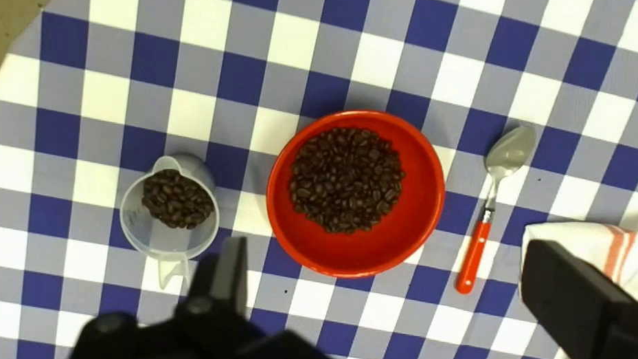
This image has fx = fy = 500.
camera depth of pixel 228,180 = 49.8 cm
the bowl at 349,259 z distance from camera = 49.7 cm
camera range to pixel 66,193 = 48.4 cm
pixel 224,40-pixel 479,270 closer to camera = pixel 224,40
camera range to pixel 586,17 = 49.0 cm
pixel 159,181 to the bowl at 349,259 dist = 19.7 cm
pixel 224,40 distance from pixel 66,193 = 21.6 cm
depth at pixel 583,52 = 50.0 cm
